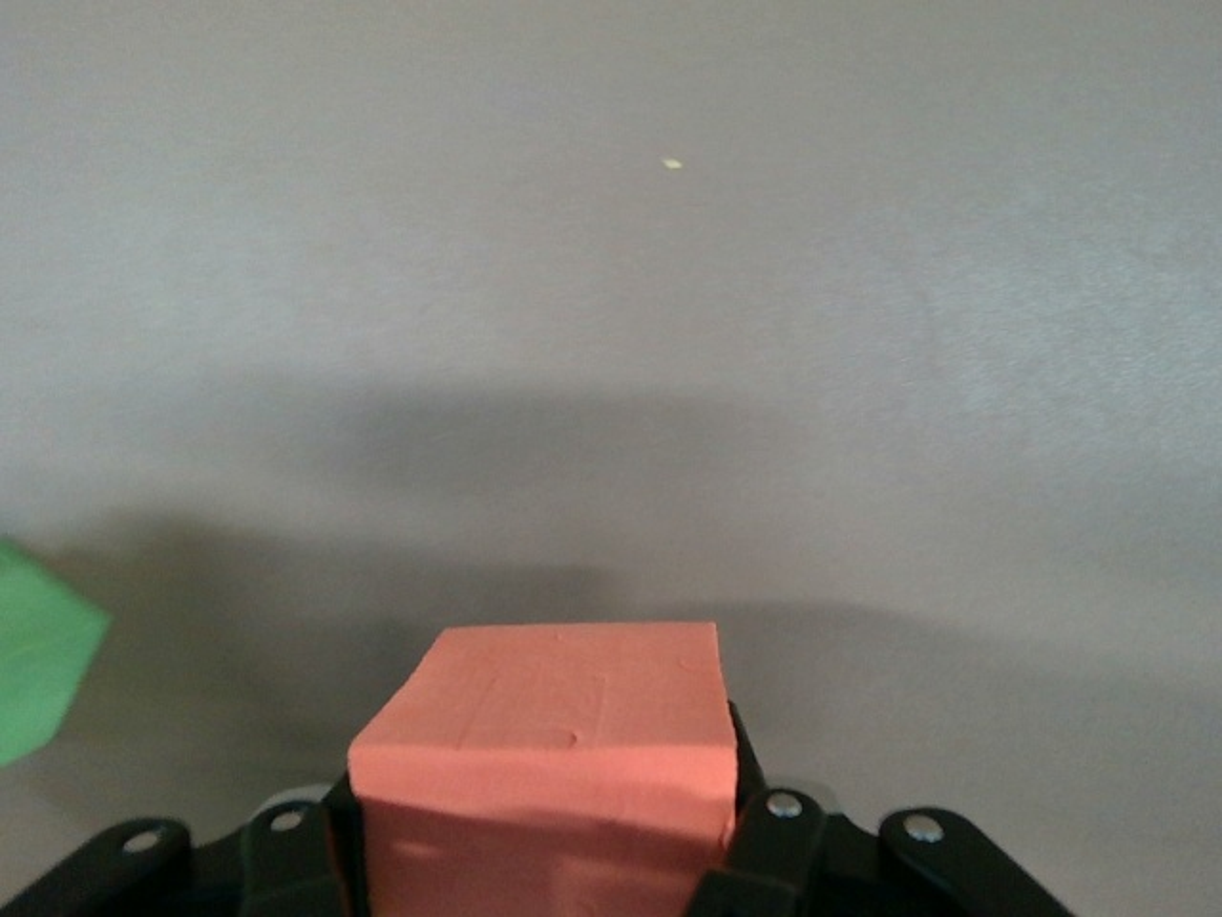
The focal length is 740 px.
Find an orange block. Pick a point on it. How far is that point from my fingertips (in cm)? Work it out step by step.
Where the fingertips would meet: at (566, 730), depth ≈ 16.4 cm
Orange block: at (548, 768), depth ≈ 11.1 cm
Ahead = object depth - fingertip depth = 11.1 - 16.4 = -5.3 cm
Right of the fingertips ≈ 0.1 cm
Down from the fingertips ≈ -1.3 cm
Total distance = √(ahead² + right² + down²) = √((-5.3)² + 0.1² + (-1.3)²) = 5.5 cm
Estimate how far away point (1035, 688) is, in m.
0.218
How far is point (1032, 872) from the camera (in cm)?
22.3
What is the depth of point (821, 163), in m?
0.214
